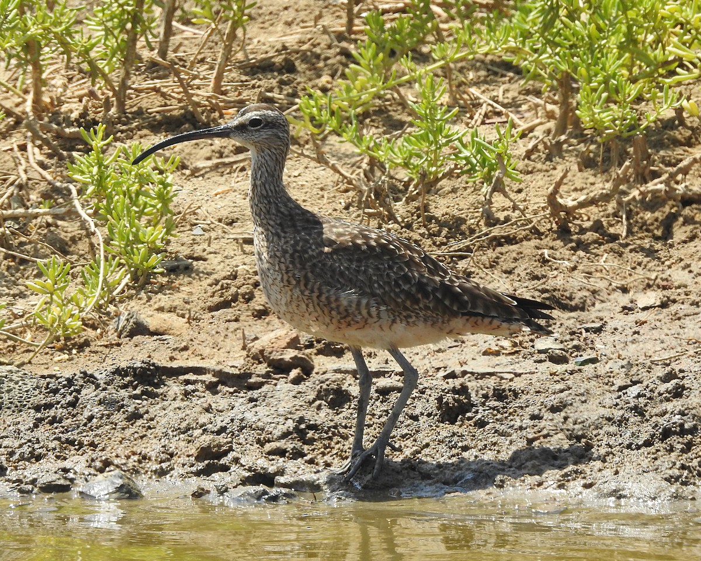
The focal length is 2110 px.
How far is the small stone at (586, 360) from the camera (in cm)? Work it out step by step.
Opposite edges: (573, 362), (599, 359)
Physical size ≈ 18.2 cm
Size in pixels = sqrt((599 - 573)^2 + (362 - 359)^2) = 26 px
Depth = focal length * physical size / size in pixels = 2110 * 18.2 / 26 = 1477.0 cm
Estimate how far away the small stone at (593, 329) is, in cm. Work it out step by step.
Opposite edges: (579, 327), (604, 327)
Physical size ≈ 18.8 cm
Size in pixels = 604 - 579 = 25 px
Depth = focal length * physical size / size in pixels = 2110 * 18.8 / 25 = 1586.7 cm
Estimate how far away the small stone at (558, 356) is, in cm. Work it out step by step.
Opposite edges: (547, 357), (568, 357)
Physical size ≈ 15.3 cm
Size in pixels = 568 - 547 = 21 px
Depth = focal length * physical size / size in pixels = 2110 * 15.3 / 21 = 1537.3 cm
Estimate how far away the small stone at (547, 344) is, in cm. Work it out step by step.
Opposite edges: (534, 348), (562, 344)
Physical size ≈ 20.9 cm
Size in pixels = sqrt((562 - 534)^2 + (348 - 344)^2) = 28 px
Depth = focal length * physical size / size in pixels = 2110 * 20.9 / 28 = 1575.0 cm
